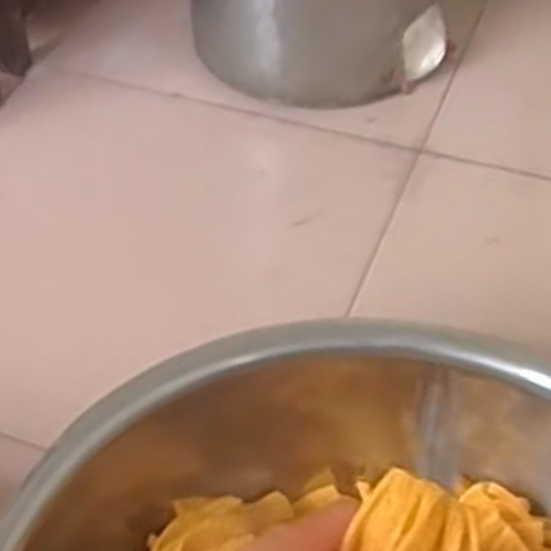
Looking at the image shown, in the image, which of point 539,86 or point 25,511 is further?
point 539,86

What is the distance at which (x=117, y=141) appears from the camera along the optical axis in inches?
56.33

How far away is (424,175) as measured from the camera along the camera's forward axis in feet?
4.50

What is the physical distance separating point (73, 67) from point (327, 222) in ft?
1.70

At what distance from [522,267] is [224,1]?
0.55m

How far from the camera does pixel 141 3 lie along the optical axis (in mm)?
1642

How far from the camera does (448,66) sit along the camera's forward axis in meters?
1.54

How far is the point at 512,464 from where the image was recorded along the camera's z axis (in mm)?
1000

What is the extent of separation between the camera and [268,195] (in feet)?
4.41

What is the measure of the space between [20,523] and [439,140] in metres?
0.86

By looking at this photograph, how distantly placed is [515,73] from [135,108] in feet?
1.94

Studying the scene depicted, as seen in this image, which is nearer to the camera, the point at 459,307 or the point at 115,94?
the point at 459,307

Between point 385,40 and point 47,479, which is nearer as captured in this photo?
point 47,479

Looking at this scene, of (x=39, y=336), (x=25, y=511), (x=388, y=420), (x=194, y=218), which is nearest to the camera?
(x=25, y=511)

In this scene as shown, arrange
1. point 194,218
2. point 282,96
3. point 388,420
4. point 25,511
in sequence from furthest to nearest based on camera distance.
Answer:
1. point 282,96
2. point 194,218
3. point 388,420
4. point 25,511

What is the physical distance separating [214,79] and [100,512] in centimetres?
78.6

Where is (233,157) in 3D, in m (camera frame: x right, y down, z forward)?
(-0.059, -0.165, 1.405)

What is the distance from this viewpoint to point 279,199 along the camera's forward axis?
1339 millimetres

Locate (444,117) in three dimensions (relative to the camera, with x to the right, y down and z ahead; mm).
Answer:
(247, -231, 1462)

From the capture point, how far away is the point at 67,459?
2.728 feet

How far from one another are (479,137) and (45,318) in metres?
0.67

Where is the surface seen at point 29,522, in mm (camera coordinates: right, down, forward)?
(-193, 194, 798)

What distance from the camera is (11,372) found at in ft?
3.70
